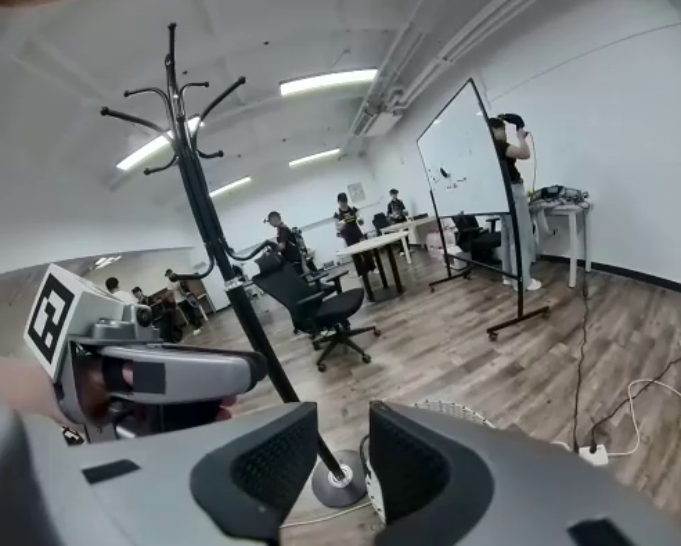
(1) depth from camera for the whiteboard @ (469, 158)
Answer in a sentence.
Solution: Seen from the camera, the whiteboard @ (469, 158) lies at a depth of 133 centimetres.
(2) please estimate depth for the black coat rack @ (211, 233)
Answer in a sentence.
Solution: The camera depth at the black coat rack @ (211, 233) is 49 centimetres.
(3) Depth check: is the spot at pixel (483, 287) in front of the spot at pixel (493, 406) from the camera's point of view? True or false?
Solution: false
